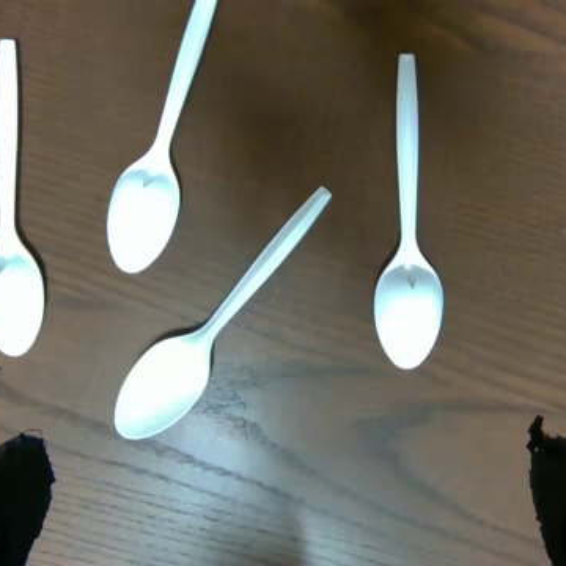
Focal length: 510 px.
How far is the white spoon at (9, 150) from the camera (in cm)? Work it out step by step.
Real span ≈ 17.0 cm
Edges: (9, 40), (9, 354)
Span in the image = 354 − 40 = 314 px
Depth = focal length × real span ÷ span in the image = 510 × 17.0 ÷ 314 = 27.6 cm
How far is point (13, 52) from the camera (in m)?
0.271
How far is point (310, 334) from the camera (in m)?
0.282
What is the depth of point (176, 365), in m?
0.281
